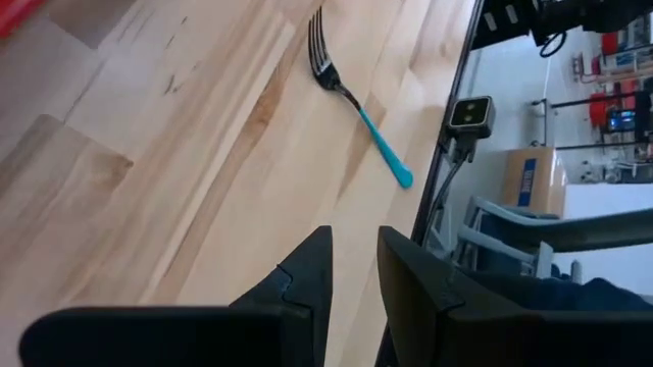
Quick one: depth of pixel <363, 306>? Reply in plain English.
From where the picture was taken, pixel <363, 306> is about 1.0 feet away.

Quick one: depth of pixel <34, 234>? Reply in plain English.
From where the picture was taken, pixel <34, 234> is about 0.5 feet away.

Quick one: depth of pixel <558, 129>? Reply in plain English.
From where the picture was taken, pixel <558, 129> is about 11.1 feet away.

Quick one: depth of pixel <572, 223>? Reply in plain English.
From where the picture was taken, pixel <572, 223> is about 4.4 feet away.

